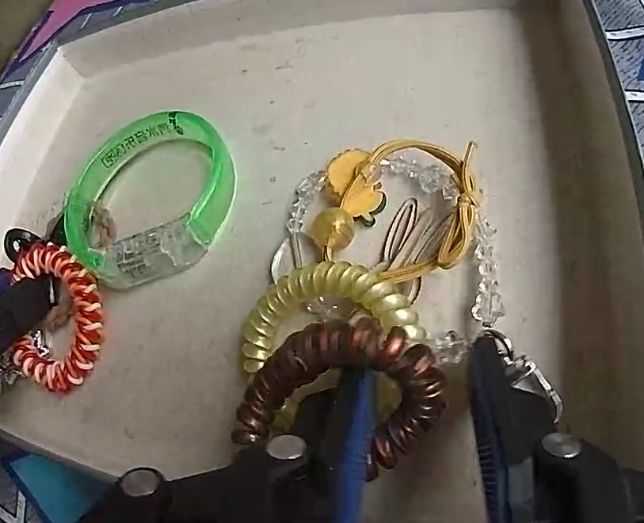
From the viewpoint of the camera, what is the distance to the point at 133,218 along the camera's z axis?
0.643 ft

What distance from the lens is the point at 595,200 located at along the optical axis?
0.439 feet

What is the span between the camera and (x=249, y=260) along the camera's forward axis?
167 millimetres

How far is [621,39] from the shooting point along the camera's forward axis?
164 mm

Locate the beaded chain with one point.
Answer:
(488, 262)

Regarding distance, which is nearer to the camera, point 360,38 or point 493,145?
point 493,145

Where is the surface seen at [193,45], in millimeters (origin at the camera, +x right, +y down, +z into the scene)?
(-74, -114, 241)

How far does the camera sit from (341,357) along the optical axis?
0.12m

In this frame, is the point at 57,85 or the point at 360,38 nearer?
the point at 360,38

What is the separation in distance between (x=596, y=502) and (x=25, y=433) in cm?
20.5

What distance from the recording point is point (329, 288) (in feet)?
0.45

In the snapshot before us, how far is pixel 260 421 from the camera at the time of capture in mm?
127

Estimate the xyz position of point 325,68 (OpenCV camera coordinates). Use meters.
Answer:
(0.000, -0.083, 0.200)

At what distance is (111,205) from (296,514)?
0.568ft

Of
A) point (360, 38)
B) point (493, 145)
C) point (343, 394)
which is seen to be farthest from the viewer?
point (360, 38)

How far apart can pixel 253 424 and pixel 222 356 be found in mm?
34

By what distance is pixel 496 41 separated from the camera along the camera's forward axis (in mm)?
179

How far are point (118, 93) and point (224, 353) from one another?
6.90 inches

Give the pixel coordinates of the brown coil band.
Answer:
[337, 341]
